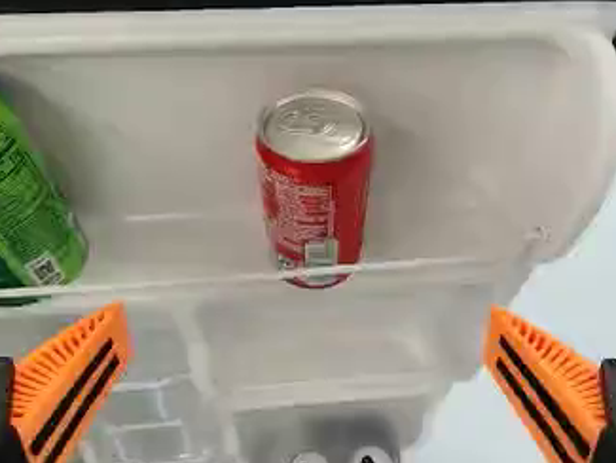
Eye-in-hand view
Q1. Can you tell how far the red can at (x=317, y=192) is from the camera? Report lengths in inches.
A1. 8.1 inches, roughly.

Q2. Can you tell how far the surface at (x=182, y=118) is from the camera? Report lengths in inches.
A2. 9.5 inches, roughly.

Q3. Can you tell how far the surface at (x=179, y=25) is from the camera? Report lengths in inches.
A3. 7.6 inches, roughly.

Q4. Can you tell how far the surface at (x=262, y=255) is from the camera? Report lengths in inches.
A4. 11.0 inches, roughly.

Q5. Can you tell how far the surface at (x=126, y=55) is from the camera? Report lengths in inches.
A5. 8.1 inches, roughly.

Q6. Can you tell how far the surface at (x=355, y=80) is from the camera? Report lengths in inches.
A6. 9.0 inches, roughly.

